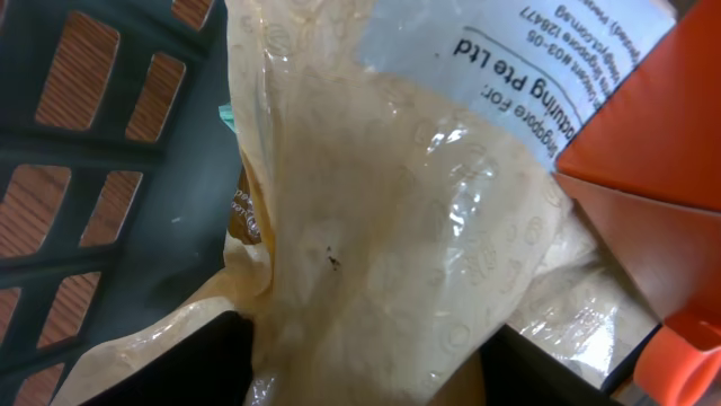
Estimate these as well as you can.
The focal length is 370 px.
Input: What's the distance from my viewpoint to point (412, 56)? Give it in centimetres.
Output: 6.7cm.
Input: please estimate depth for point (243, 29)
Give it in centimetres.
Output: 7.6cm.
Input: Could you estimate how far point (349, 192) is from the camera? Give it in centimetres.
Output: 7.2cm.
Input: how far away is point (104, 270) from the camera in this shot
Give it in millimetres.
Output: 118mm.
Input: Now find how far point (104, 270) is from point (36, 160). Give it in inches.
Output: 1.8in.
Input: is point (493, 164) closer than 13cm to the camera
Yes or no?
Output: Yes.
